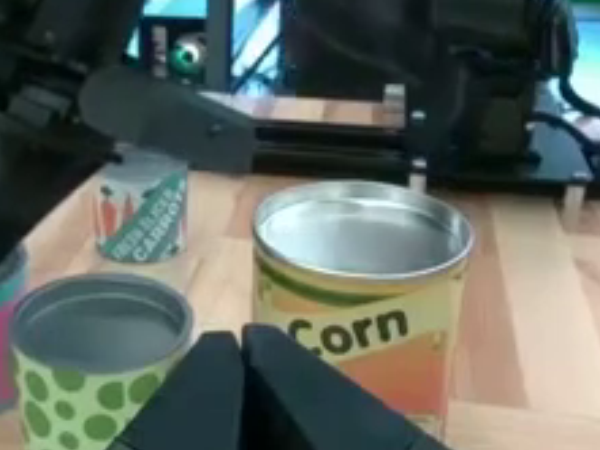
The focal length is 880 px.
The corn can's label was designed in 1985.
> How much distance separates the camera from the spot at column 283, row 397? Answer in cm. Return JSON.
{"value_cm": 8.5}
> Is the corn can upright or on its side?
The corn can is standing upright.
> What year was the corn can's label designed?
1985
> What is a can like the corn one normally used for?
Storing food
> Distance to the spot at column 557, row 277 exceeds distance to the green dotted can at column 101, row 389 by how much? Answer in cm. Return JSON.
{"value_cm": 28.8}
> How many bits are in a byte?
Eight bits
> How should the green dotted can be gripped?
Gently, by its sides
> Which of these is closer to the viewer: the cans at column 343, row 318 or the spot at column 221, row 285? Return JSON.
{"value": "cans at column 343, row 318"}
